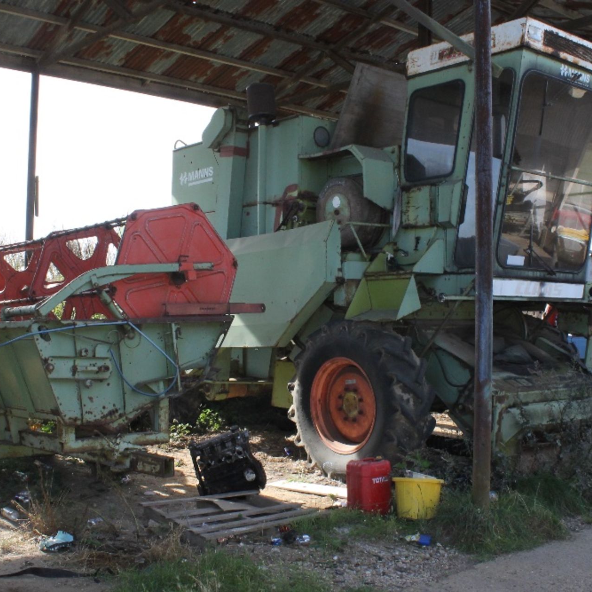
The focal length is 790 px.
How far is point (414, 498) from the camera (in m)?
5.316
